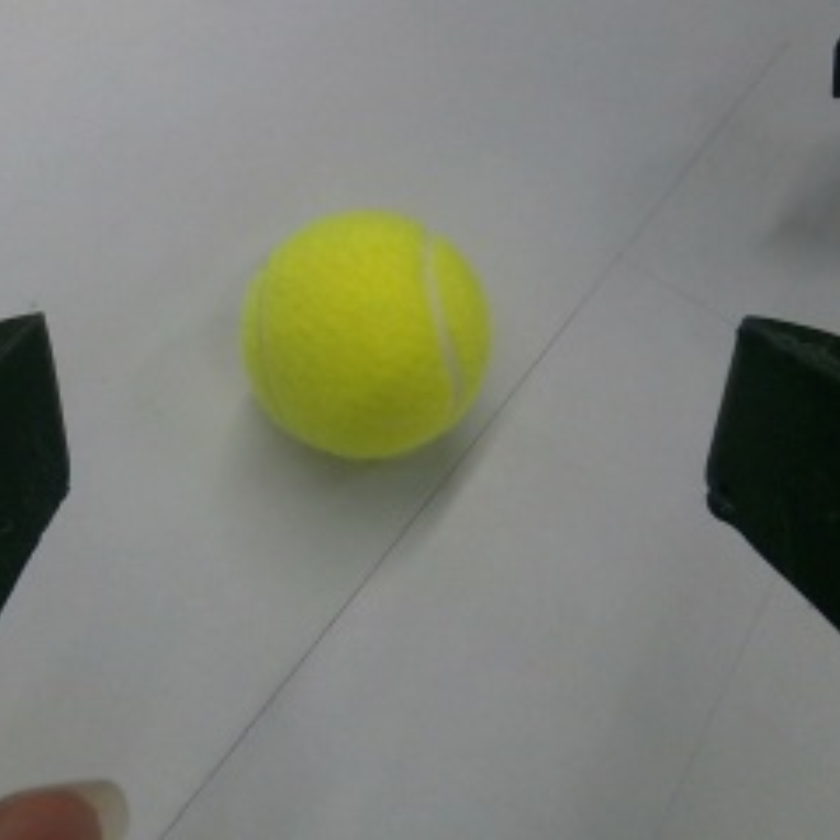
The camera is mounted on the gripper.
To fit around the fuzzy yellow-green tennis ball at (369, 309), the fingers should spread 6.2 centimeters.
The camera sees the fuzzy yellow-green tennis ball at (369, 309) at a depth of 17.9 centimeters.
